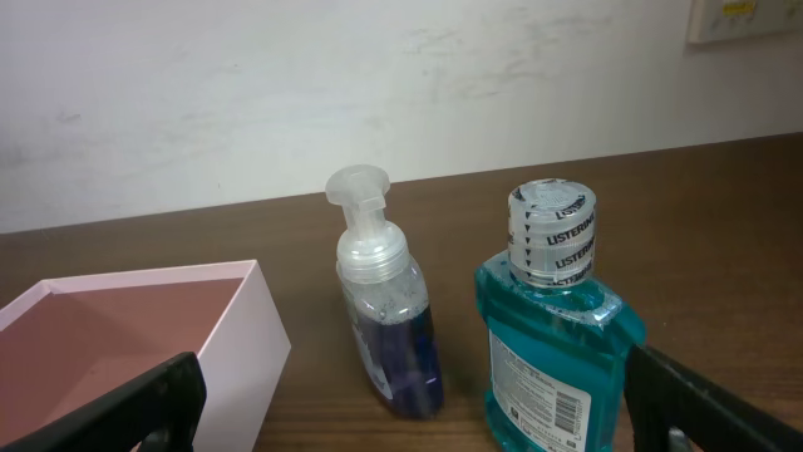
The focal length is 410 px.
| claw tip to the teal bottle at 565,327 distance | 8.9 centimeters |
